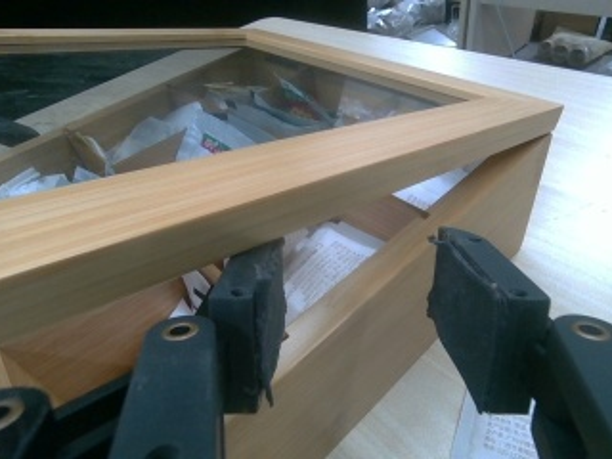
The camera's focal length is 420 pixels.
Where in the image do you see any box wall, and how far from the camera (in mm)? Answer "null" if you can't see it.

(375, 310), 138 mm

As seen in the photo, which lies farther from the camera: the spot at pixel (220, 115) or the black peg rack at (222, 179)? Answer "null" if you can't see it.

null

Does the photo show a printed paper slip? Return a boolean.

True

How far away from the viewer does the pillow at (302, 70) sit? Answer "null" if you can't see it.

null

